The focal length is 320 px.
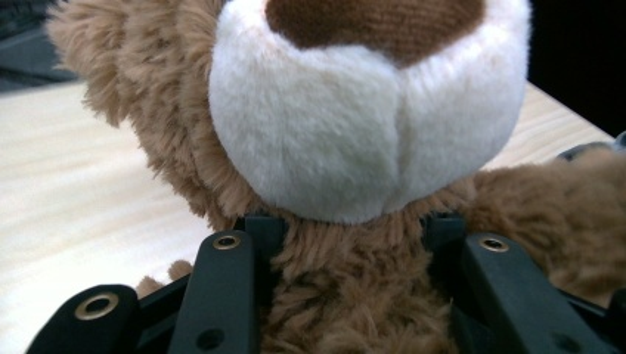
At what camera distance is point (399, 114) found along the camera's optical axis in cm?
6.3

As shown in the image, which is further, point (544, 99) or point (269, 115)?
point (544, 99)

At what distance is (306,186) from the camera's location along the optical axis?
74 mm

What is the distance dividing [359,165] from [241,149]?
2.8 centimetres

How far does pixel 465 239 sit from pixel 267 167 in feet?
0.16

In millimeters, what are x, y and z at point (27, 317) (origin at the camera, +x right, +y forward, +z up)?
(-160, 178, -79)

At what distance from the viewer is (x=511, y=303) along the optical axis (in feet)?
0.18

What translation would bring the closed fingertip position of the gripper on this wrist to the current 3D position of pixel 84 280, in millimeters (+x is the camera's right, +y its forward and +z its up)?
(-149, 80, -56)

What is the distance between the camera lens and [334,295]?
3.14 inches

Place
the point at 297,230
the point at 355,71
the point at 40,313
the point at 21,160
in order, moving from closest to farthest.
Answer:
the point at 355,71, the point at 297,230, the point at 40,313, the point at 21,160

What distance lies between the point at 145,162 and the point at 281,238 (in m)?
0.22

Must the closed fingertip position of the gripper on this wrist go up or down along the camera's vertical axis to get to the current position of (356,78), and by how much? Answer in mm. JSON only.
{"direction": "up", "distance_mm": 26}

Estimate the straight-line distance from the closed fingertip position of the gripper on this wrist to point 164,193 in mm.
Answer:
174

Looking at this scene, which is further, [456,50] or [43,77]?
[43,77]

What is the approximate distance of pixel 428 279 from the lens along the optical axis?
80 millimetres

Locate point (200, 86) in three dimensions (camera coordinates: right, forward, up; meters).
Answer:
(-0.030, 0.083, 0.024)

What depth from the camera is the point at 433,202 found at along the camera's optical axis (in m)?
0.08

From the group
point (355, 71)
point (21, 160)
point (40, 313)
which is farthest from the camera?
point (21, 160)

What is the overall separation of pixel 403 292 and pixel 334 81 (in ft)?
0.17

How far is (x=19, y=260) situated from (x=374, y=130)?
0.24 m

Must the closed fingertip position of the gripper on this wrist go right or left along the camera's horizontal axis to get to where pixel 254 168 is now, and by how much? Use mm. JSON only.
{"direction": "left", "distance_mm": 24}

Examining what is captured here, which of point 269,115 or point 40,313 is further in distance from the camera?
point 40,313

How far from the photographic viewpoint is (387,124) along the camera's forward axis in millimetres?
64

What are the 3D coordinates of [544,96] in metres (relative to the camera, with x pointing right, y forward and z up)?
(0.269, 0.371, 0.094)

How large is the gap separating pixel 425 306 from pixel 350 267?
0.80 inches

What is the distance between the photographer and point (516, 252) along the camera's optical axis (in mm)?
69

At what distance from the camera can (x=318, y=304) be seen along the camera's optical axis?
79 mm
